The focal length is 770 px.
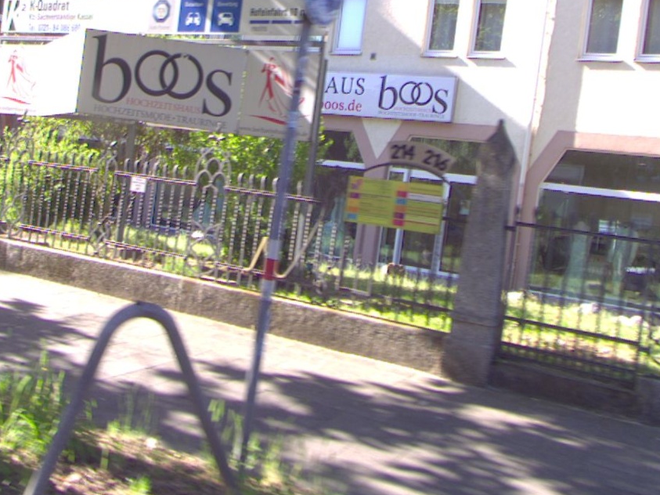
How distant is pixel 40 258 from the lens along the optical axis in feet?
28.4

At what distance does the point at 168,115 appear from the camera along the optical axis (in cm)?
919

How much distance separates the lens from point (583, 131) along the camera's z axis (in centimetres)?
1660

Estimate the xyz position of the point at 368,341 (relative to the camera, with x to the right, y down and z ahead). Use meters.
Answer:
(0.32, 0.79, 6.86)

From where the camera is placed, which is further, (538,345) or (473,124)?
(473,124)

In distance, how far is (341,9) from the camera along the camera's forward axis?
384 centimetres

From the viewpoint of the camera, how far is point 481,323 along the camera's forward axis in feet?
21.0

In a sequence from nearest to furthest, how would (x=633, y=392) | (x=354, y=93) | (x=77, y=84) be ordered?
(x=633, y=392), (x=77, y=84), (x=354, y=93)

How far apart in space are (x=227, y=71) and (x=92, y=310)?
340 centimetres

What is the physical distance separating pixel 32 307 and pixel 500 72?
12866 mm

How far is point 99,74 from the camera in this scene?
9097mm

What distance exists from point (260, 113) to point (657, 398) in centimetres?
527

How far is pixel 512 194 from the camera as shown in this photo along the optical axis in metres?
6.55

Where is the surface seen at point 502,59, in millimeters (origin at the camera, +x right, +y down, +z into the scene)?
(3790, -4024, 17377)

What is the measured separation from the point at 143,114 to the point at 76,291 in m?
2.30

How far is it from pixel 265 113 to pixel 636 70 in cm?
1010

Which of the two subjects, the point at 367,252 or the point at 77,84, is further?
the point at 367,252

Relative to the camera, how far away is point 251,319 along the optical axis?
24.3ft

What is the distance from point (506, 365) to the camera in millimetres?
6367

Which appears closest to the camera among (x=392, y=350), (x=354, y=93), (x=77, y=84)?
(x=392, y=350)

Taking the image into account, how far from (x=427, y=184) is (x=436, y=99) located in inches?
455

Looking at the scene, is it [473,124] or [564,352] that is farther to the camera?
[473,124]

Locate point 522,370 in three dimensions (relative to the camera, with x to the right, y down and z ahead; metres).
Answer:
(1.50, 0.92, 6.29)
